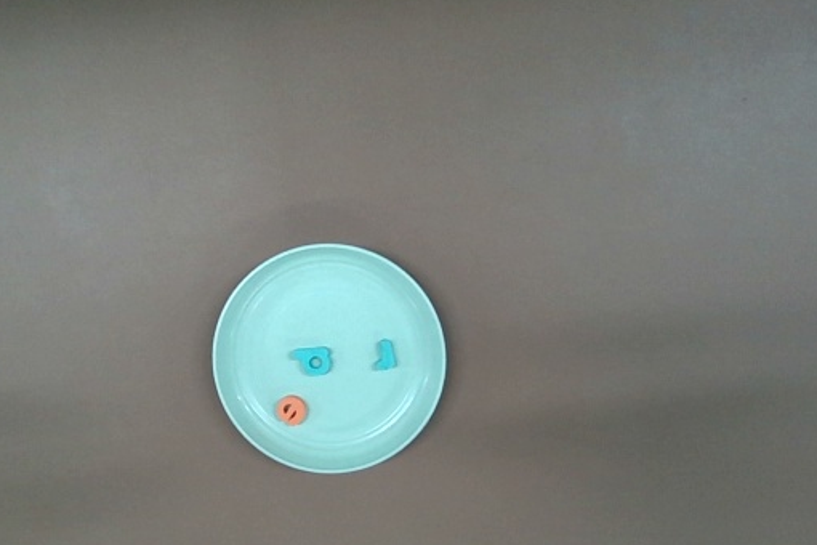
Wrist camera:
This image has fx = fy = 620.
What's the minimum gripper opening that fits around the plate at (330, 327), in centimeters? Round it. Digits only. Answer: 20
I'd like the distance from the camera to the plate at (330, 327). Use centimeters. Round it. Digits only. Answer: 54
